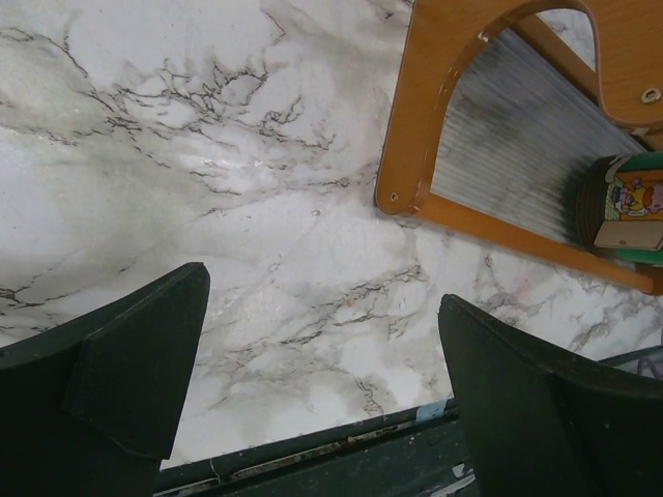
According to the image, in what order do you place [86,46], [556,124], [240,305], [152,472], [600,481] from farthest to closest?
[556,124] → [240,305] → [86,46] → [152,472] → [600,481]

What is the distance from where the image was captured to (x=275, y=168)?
23.8cm

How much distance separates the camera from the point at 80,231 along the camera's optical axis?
0.19 m

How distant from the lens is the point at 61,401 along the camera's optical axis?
0.07 metres

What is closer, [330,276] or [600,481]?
[600,481]

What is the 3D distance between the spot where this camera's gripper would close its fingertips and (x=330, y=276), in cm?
12.1

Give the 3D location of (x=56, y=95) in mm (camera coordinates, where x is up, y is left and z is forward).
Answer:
(69, 122, 176)

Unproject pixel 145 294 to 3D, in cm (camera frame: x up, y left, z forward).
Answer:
(-1.2, 5.5, 11.7)

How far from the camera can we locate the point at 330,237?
0.27 m

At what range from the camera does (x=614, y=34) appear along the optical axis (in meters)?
0.17

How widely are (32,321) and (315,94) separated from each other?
0.19 metres

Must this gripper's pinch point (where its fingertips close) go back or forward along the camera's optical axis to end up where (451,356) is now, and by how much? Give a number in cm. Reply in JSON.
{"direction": "back", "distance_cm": 1.8}

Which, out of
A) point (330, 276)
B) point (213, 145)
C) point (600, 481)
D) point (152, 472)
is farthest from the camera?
point (330, 276)

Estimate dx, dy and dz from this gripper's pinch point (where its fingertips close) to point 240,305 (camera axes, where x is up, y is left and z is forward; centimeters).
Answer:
(-1.2, 4.8, 8.8)

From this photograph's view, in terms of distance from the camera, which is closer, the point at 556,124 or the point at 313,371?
the point at 313,371

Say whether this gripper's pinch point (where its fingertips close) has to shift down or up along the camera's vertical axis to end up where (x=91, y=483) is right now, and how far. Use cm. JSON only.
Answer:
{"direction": "down", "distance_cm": 2.9}

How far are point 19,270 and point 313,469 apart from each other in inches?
8.62

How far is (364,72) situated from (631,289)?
51.8 cm

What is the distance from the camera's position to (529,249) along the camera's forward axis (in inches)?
14.20

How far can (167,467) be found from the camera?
0.736 ft

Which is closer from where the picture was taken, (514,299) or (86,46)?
(86,46)

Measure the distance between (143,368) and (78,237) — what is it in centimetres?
11.5

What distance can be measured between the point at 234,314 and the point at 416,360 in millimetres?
163

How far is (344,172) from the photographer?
0.27m

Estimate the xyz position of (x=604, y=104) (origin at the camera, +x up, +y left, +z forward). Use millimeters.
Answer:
(63, -114, 169)

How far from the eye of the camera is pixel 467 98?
0.32 meters
